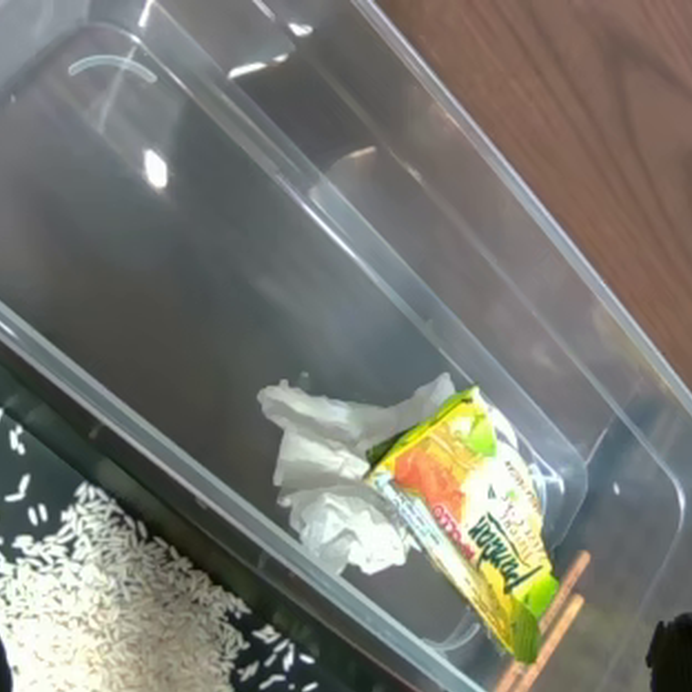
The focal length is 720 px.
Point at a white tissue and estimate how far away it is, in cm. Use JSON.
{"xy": [331, 429], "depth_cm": 27.7}
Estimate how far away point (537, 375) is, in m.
0.332
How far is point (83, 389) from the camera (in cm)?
25.2
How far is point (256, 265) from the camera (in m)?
0.289
